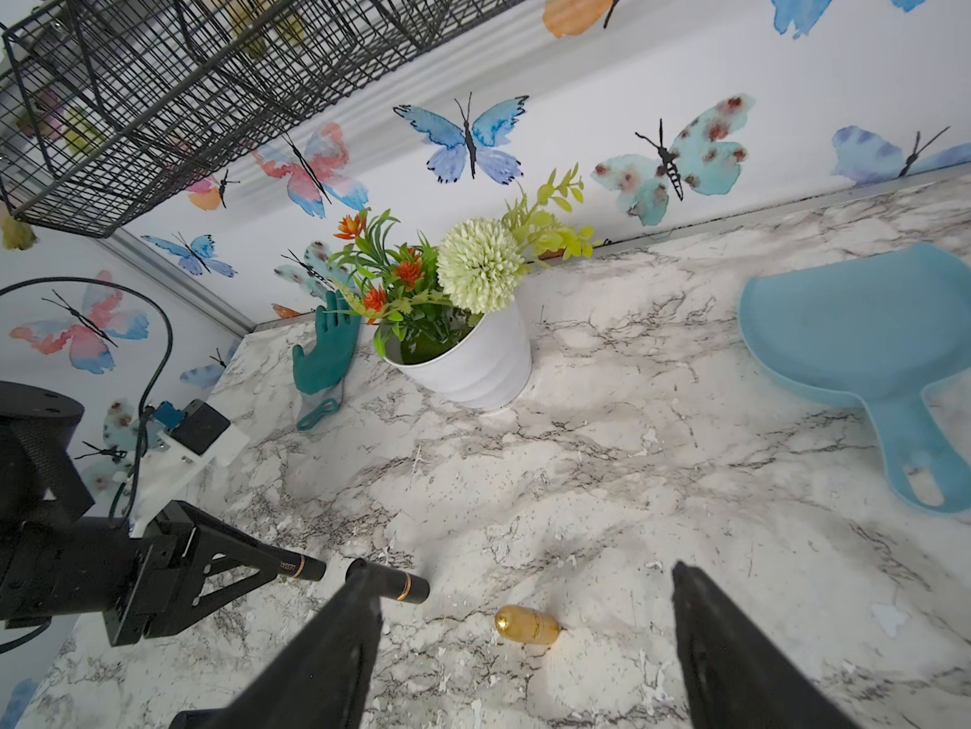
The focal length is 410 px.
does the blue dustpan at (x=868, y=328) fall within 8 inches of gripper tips no
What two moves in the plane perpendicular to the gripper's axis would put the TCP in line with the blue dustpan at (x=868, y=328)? right: 9.9 inches, then down: 0.9 inches
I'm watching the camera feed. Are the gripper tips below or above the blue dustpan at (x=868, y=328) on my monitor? below
